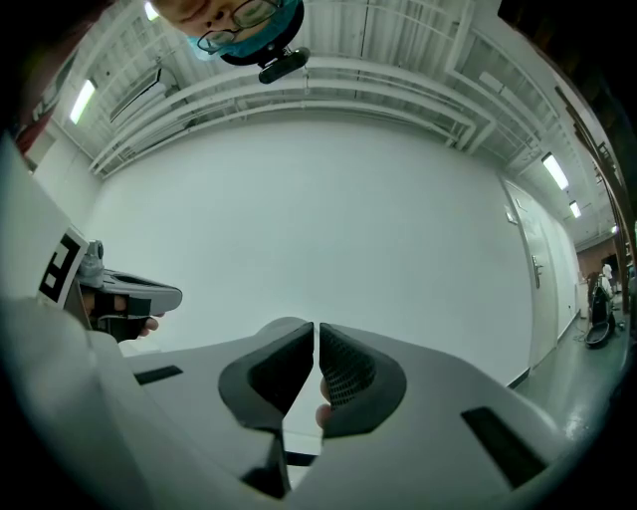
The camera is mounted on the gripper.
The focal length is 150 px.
Query: If I'm looking through this camera, how far away is pixel (206, 305) in millimetres? No need to be exact. Answer in a sentence.
Result: Pixel (206, 305) sits about 622 mm away.
Query: camera to pixel (443, 222) longer than camera to pixel (421, 145)?
Result: no
Query: is pixel (428, 217) more distant from the lens than pixel (406, 292)
Result: yes
Query: Let me know the depth of pixel (280, 217). (Unit: millimetres) No need to be exact. Answer in a sentence.
Result: I'd say 760 mm.
Query: How far is pixel (418, 172) from me, looking through this camera in millimetres? No need to be exact. Tell me briefly.
Result: Looks like 882 mm.
Query: How far is pixel (443, 222) away from pixel (406, 292) in millimetres? No need to be exact. Tell me briefly.
Result: Estimated: 529 mm.
